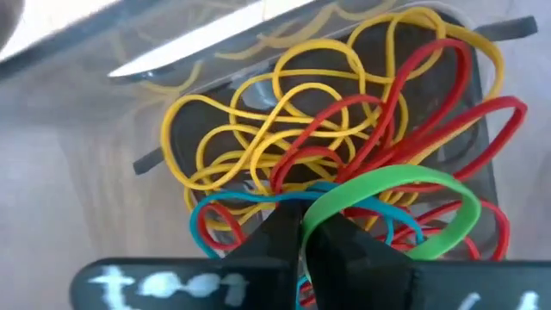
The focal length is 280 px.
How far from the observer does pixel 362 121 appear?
0.358ft

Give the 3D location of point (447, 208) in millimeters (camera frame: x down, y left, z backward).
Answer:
(21, -69, -113)

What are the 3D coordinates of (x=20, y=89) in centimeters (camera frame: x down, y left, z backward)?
(-2.9, 10.7, -11.5)

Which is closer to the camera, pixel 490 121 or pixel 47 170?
pixel 490 121

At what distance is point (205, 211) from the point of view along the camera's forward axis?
0.397 ft

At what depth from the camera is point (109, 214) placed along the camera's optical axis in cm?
13.3

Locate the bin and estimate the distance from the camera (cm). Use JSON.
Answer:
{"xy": [473, 93], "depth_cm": 10.4}

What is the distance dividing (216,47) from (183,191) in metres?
0.06

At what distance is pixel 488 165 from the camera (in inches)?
4.34

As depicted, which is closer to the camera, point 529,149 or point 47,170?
point 529,149

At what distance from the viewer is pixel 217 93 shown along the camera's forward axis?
112mm

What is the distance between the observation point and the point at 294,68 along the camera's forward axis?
0.11 m

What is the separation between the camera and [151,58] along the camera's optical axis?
10.6 cm

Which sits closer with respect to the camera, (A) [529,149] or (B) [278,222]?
(B) [278,222]

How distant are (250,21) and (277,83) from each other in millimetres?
24

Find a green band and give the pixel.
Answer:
(405, 198)

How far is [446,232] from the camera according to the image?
107mm

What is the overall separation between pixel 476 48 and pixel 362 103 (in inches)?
1.74

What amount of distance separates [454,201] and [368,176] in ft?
0.18
